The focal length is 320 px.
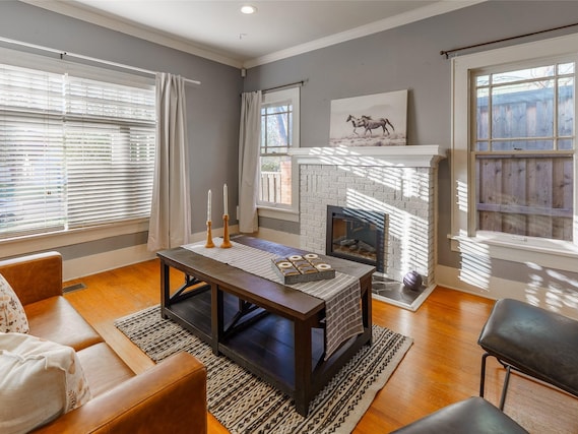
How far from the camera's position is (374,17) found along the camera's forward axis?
3212mm

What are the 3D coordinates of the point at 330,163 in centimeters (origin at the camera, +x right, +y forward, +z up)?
(46, 357, 59)

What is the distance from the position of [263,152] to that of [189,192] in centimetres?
116

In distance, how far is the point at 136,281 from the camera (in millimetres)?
3281

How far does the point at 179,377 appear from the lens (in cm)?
92

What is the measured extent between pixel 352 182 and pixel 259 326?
1882 millimetres

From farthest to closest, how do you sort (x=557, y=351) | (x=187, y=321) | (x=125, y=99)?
(x=125, y=99) > (x=187, y=321) > (x=557, y=351)

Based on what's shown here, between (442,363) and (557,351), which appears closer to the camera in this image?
(557,351)

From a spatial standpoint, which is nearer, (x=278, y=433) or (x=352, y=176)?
(x=278, y=433)

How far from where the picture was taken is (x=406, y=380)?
1.78 meters

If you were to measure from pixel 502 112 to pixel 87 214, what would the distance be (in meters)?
4.01

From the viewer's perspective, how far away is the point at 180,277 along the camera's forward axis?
11.0 ft

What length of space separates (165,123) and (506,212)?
3566mm

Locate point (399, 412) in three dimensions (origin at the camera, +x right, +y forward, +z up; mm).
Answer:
(533, 1557, -938)

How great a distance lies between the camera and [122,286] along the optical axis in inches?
124

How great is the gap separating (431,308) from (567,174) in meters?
1.48

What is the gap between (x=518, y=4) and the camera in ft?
8.35

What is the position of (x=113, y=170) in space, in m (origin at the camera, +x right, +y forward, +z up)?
(-1.87, 3.49, 0.50)

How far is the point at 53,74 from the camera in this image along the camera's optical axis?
118 inches

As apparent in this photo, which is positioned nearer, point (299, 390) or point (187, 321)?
point (299, 390)

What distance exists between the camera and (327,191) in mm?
3650

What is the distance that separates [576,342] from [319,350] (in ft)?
3.91

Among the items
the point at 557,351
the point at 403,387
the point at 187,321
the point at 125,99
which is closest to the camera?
the point at 557,351
